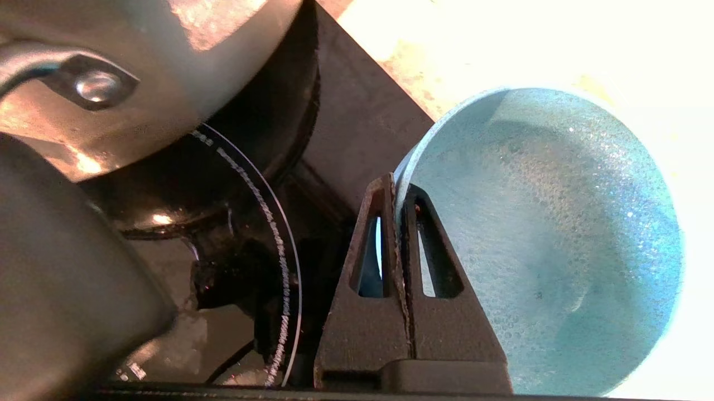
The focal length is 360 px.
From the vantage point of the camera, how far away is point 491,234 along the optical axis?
196 mm

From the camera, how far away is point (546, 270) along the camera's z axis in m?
0.20

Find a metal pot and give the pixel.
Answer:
(140, 72)
